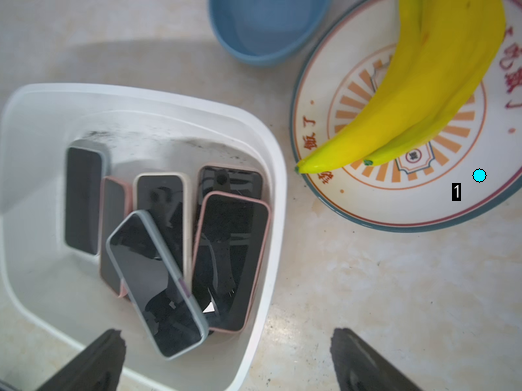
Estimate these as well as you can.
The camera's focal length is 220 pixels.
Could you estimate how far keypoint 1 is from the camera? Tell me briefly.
Close to 0.189 m.
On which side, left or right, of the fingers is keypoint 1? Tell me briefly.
Right, no doubt.
